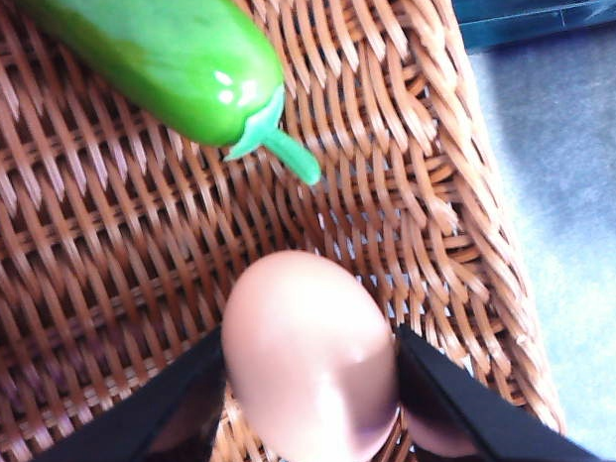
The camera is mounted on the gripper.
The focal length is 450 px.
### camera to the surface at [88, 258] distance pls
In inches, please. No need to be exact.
5 in

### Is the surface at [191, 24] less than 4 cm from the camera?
no

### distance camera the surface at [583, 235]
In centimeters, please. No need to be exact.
22 cm

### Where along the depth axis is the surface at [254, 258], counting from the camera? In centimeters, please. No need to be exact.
14 cm

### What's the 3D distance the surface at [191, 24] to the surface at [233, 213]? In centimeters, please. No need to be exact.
6 cm

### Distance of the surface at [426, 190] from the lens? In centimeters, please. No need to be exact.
11 cm

